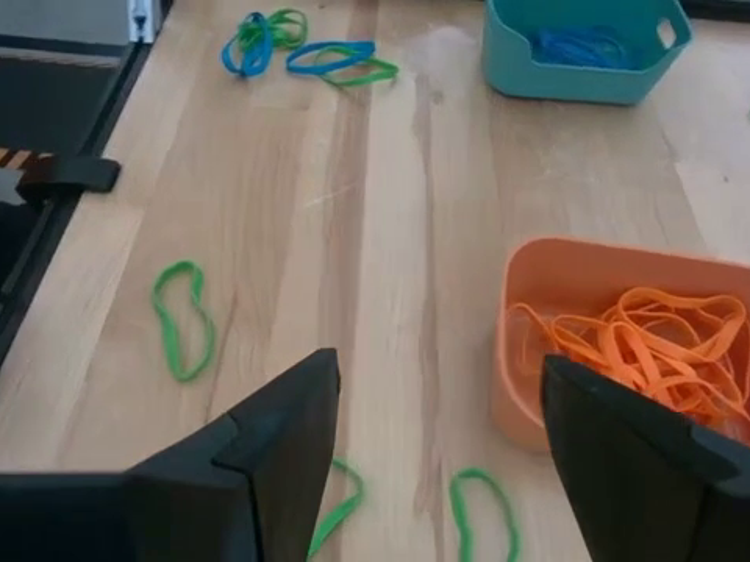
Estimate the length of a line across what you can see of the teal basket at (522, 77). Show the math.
Real size ≈ 14.4 cm
Edges: (483, 52), (678, 52)
Size in the image = 678 - 483 = 195 px
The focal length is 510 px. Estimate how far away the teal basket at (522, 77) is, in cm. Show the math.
Distance from the camera = focal length * real size / size in the image = 510 * 14.4 / 195 = 37.7 cm
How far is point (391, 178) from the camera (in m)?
0.35
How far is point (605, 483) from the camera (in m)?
0.08
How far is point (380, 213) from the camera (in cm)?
33.6
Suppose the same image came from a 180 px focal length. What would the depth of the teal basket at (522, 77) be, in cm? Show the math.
Distance from the camera = focal length * real size / size in the image = 180 * 14.4 / 195 = 13.3 cm
